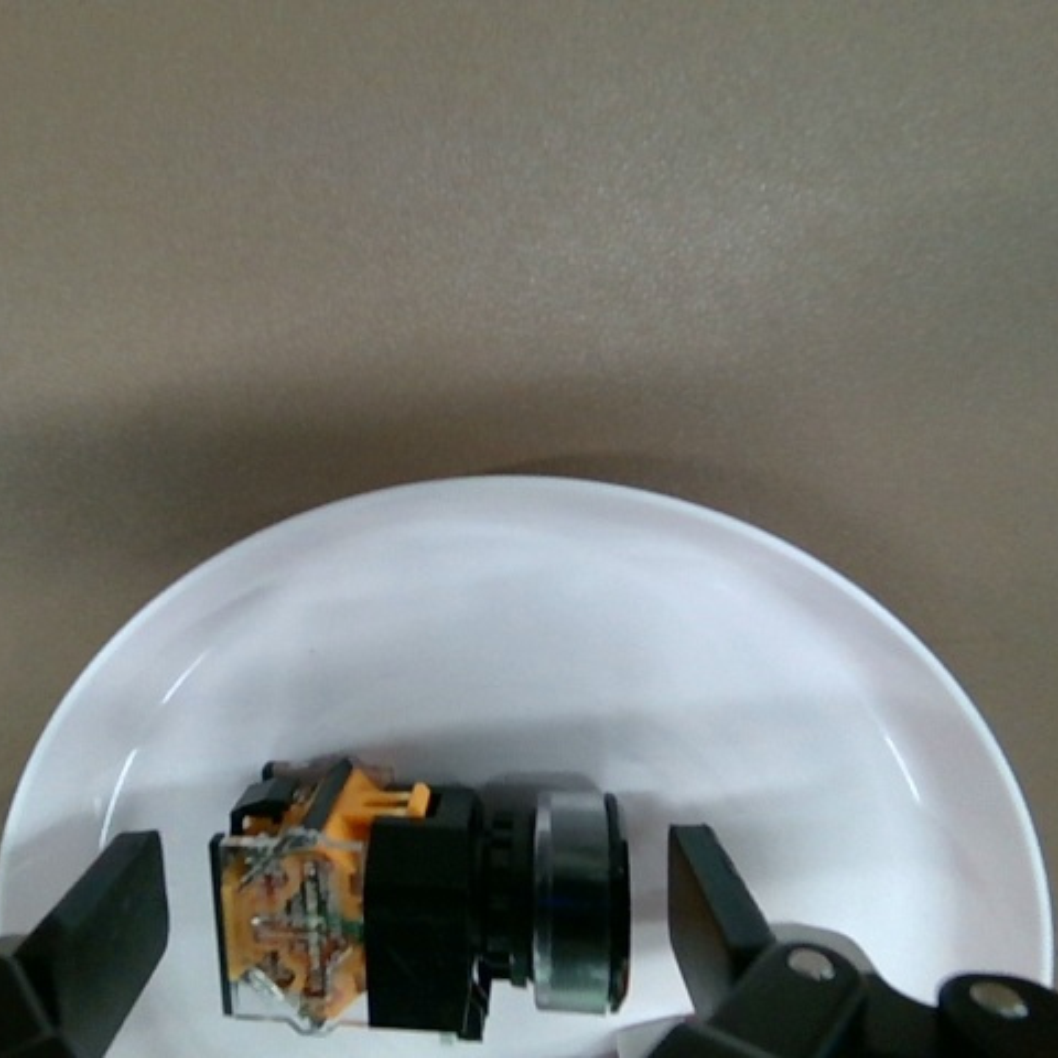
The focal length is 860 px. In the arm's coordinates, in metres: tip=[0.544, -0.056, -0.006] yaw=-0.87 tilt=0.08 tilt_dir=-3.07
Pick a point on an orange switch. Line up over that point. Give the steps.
Orange switch: pixel (391, 895)
Where the gripper would land: (416, 842)
Gap right in the picture ≈ -0.001 m
Gap up in the picture ≈ 0.008 m (measured in the arm's xy plane; from this camera angle, the point appears below the landing spot)
Picture right, in the arm's axes = (cos(yaw), sin(yaw)) = (cos(-0.87), sin(-0.87)) = (0.645, -0.764)
Picture up, in the arm's axes = (-sin(yaw), cos(yaw)) = (0.764, 0.645)
Move = gap right × picture right + gap up × picture up = -0.001 × (0.645, -0.764) + 0.008 × (0.764, 0.645) = (0.005, 0.006) m
Target = tip + move = (0.544, -0.056) + (0.005, 0.006) = (0.549, -0.050) m
Length of the move = √(0.005² + 0.006²) = 0.008 m
Lined up already (within 0.02 m)? 0.008 < 0.02, so yes
